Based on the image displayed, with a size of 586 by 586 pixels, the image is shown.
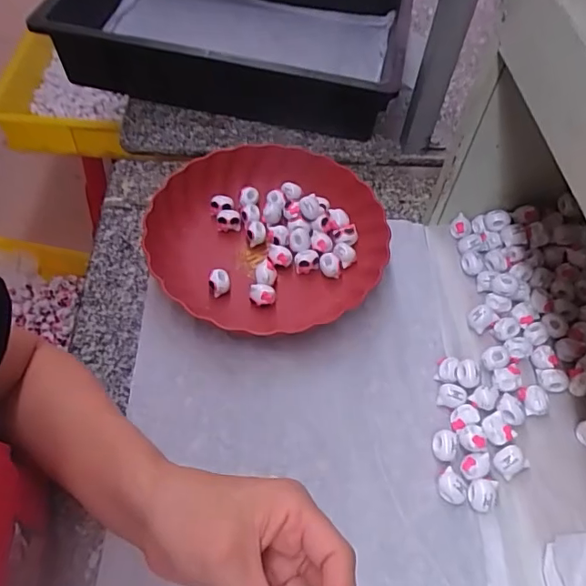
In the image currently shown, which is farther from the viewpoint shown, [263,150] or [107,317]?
[263,150]

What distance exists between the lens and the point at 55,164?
5.299 ft

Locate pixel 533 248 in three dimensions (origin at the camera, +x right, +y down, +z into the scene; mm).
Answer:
(252, -46, 535)

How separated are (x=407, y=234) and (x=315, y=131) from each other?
0.635ft

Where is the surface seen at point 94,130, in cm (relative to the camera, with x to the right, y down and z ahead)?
(-35.1, -28.6, 90.1)

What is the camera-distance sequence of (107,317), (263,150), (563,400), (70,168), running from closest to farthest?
1. (563,400)
2. (107,317)
3. (263,150)
4. (70,168)

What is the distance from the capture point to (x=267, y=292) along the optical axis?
506 mm

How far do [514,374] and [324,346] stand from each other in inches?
6.85

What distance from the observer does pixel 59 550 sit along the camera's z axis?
15.37 inches

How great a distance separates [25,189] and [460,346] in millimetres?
1611

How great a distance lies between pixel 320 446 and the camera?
1.443 ft

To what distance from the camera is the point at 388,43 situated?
2.509ft

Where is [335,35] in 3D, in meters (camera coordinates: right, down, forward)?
(0.067, -0.407, 0.808)

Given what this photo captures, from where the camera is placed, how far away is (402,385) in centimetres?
48.4

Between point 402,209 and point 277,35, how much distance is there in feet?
1.375

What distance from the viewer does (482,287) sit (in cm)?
52.1

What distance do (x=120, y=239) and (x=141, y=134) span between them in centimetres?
16.7

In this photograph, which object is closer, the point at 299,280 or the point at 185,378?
the point at 185,378

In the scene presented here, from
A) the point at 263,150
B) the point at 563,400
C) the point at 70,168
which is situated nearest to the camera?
the point at 563,400

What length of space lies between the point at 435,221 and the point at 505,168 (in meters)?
0.095

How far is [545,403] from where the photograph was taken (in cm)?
44.5

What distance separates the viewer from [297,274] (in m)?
0.545

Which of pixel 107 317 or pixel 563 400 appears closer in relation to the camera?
pixel 563 400
